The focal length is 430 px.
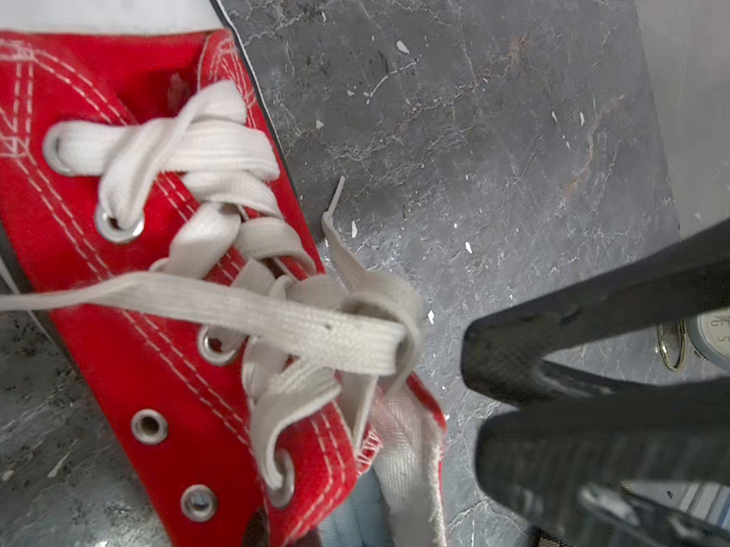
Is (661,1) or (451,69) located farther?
(661,1)

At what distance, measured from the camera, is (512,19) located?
32.2cm

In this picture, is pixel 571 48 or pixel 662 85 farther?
pixel 662 85

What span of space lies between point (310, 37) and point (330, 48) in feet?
0.037

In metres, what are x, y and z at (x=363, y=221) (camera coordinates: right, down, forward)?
(-0.003, -0.021, 0.198)

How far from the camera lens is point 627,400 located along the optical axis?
0.230 ft

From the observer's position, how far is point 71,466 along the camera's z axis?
0.343 ft

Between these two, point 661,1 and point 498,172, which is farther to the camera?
point 661,1

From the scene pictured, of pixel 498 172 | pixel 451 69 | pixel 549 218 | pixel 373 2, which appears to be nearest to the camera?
pixel 373 2

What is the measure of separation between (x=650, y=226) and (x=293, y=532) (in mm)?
479

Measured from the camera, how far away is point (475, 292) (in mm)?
253

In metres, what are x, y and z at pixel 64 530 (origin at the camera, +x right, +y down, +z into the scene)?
(-0.083, 0.067, 0.101)

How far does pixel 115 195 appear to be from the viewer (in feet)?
0.266

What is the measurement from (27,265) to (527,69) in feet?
1.085

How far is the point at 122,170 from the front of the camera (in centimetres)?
8.2

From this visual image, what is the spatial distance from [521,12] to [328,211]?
0.237 m

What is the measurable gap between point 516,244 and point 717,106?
1.299 ft

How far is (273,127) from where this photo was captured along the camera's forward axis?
170 mm

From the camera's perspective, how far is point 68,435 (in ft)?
0.345

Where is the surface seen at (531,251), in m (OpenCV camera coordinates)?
(0.101, -0.012, 0.301)

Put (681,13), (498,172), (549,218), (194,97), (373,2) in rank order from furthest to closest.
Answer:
1. (681,13)
2. (549,218)
3. (498,172)
4. (373,2)
5. (194,97)

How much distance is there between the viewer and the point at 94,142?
0.082 meters
